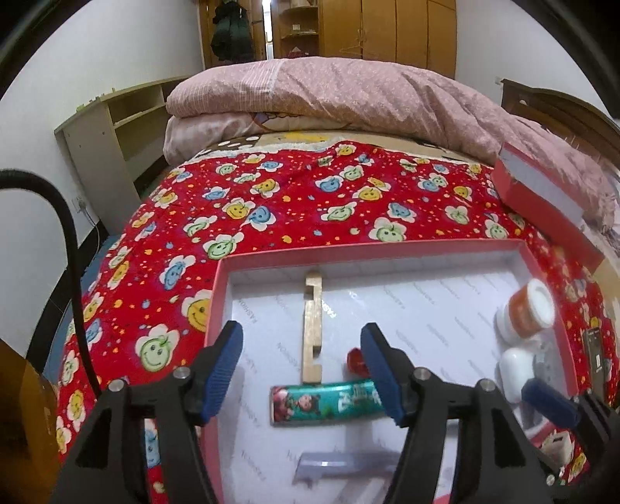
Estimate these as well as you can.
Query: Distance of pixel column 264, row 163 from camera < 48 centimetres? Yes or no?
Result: Yes
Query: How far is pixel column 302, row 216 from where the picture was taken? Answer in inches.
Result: 9.8 inches
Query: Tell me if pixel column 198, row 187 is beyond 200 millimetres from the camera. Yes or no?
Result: Yes
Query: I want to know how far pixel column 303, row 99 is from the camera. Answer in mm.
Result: 457 millimetres
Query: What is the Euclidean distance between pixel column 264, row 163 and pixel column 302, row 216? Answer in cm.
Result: 15.9 centimetres
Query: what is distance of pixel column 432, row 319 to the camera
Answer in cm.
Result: 15.3 centimetres
